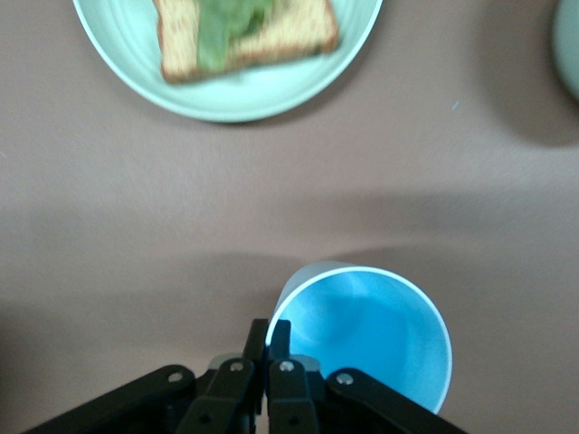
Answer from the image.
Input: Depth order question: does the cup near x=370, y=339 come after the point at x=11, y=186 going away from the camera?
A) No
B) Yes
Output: A
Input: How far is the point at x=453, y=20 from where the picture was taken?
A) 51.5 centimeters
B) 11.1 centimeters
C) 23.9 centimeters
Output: C
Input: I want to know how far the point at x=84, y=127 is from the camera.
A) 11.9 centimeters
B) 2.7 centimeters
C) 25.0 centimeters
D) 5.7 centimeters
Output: C
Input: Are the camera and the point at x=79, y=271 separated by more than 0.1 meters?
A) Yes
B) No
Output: A
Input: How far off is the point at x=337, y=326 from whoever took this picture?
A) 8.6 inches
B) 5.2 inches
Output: A
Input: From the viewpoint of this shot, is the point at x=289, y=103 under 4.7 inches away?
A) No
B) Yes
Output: A
